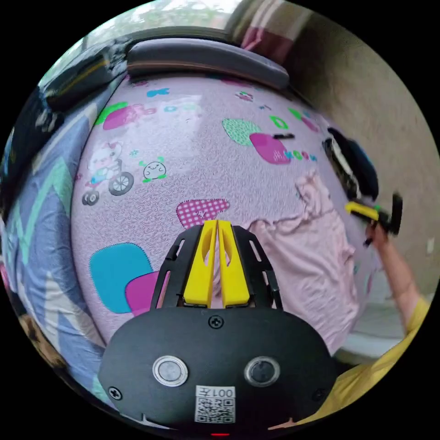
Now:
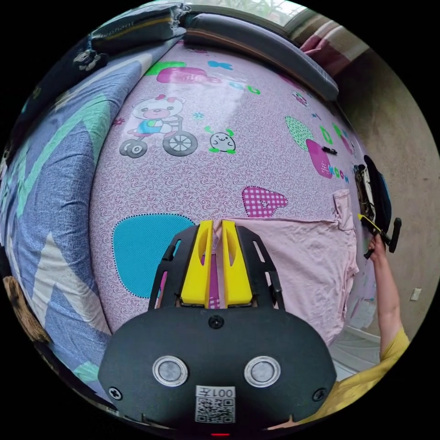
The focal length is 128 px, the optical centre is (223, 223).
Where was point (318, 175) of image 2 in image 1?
[270, 165]
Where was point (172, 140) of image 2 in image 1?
[114, 183]
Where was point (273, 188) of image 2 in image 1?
[210, 195]
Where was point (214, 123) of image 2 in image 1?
[146, 156]
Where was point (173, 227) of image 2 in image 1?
[126, 253]
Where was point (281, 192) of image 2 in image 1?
[219, 197]
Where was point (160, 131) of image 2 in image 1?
[106, 178]
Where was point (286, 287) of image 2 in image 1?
hidden
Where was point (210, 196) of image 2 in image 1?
[148, 221]
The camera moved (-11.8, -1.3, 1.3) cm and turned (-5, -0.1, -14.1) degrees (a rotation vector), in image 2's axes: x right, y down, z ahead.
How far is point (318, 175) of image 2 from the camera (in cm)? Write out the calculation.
Match in image 1: (270, 165)
Lens distortion: too large to triangulate
Depth ~ 32.1 cm
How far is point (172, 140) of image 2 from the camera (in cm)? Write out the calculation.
Match in image 1: (114, 183)
Lens distortion: too large to triangulate
Depth ~ 19.6 cm
